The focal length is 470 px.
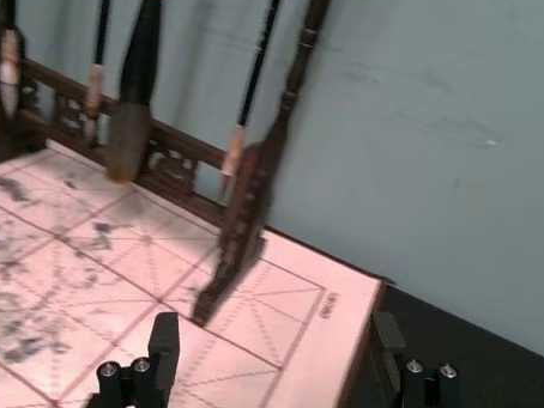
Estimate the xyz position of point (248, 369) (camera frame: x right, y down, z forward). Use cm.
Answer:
(-1.6, 10.9, 31.8)

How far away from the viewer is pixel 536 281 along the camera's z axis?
40.9cm

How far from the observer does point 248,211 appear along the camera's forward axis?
0.325m

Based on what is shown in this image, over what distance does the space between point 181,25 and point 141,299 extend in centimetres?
24.9

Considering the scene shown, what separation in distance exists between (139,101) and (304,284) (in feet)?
0.664

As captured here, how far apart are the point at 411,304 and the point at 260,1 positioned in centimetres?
29.1

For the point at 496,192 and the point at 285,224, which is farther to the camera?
the point at 285,224

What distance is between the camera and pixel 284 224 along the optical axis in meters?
0.469

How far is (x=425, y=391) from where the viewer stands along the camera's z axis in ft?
0.454

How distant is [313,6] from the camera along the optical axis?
26.6cm

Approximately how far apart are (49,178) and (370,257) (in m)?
0.310

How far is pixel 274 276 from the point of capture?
1.325 feet

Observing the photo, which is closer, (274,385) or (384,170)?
(274,385)

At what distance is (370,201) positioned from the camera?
430 mm

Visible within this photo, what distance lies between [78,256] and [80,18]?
10.07 inches

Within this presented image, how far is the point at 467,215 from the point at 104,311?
0.299 m

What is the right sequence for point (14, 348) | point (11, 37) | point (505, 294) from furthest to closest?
point (505, 294) → point (11, 37) → point (14, 348)

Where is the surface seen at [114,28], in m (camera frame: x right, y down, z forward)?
(-0.157, -0.175, 0.453)

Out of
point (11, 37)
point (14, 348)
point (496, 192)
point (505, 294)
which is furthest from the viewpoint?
point (505, 294)

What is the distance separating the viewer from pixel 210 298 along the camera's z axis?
33.3 centimetres

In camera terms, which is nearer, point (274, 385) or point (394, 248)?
point (274, 385)

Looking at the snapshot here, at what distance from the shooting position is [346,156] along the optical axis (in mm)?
422

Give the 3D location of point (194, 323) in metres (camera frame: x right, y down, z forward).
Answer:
(-0.055, 0.085, 0.338)
